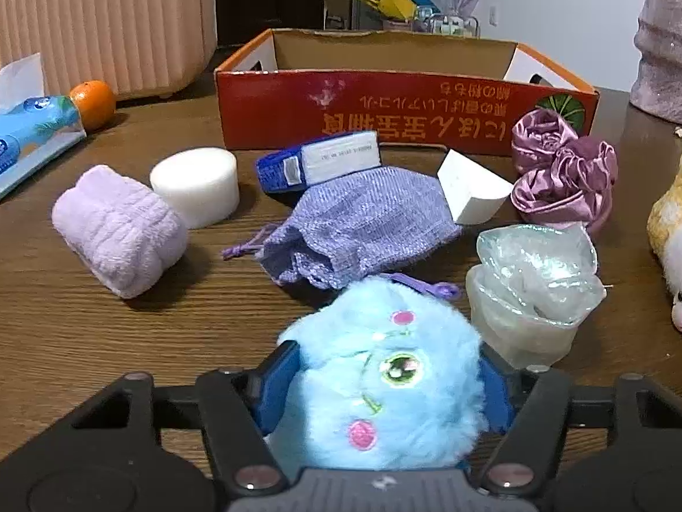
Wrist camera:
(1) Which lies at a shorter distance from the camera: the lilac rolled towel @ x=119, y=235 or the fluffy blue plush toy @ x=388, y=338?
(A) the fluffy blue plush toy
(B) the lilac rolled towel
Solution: (A)
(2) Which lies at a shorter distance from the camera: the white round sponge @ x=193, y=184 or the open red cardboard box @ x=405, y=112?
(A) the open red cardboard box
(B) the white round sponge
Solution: (B)
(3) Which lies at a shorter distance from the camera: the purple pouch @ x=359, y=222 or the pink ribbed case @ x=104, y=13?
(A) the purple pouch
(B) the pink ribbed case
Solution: (A)
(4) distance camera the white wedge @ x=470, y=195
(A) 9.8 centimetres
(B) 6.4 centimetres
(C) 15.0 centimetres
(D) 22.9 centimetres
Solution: (D)
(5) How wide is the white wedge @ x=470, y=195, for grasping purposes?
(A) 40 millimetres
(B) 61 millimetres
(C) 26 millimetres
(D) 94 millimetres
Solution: (A)
